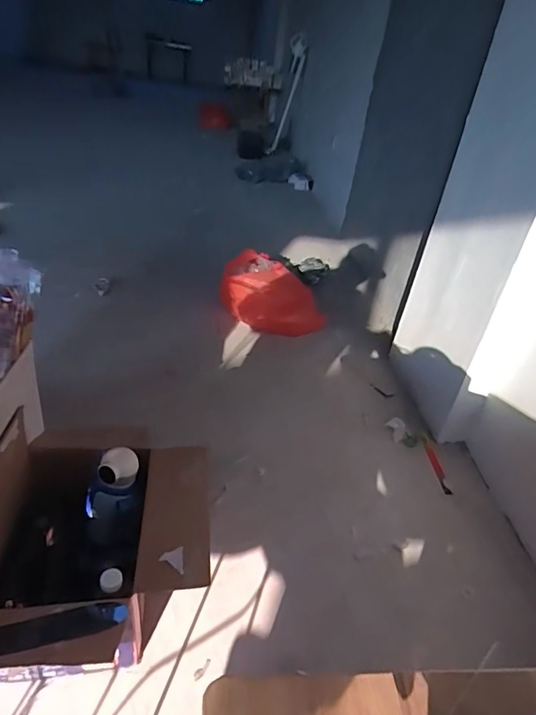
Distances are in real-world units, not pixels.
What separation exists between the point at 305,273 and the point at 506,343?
3.824ft

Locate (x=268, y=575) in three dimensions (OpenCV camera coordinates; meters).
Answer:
(0.001, 0.453, 0.987)

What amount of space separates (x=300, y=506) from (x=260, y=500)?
0.097 meters

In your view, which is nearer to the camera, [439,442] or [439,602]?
[439,602]

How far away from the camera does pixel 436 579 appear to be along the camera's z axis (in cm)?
103.9

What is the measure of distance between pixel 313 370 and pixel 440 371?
15.91 inches

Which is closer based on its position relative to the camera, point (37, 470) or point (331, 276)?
point (37, 470)

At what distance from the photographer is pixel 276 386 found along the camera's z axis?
148.8 cm

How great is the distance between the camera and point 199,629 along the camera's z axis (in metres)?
0.879

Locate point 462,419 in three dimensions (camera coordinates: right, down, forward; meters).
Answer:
(0.546, 0.176, 1.339)

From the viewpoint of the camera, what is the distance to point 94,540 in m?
0.929

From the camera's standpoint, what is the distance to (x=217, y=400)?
1383mm

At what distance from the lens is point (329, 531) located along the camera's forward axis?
1114 millimetres

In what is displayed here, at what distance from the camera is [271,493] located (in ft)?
3.889

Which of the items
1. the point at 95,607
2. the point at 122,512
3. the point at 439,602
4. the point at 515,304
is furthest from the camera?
the point at 515,304

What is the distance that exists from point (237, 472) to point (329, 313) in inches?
36.11

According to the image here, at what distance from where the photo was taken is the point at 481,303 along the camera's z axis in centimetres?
120.8

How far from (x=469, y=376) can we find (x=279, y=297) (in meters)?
0.754

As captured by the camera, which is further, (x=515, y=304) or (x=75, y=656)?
(x=515, y=304)

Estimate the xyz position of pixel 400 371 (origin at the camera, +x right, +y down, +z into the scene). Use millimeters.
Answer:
(450, 49, 1613)

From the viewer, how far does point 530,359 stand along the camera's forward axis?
118.1cm

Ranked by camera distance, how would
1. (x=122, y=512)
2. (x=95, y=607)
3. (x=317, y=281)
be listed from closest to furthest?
(x=95, y=607), (x=122, y=512), (x=317, y=281)

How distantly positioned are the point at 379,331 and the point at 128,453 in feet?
4.042
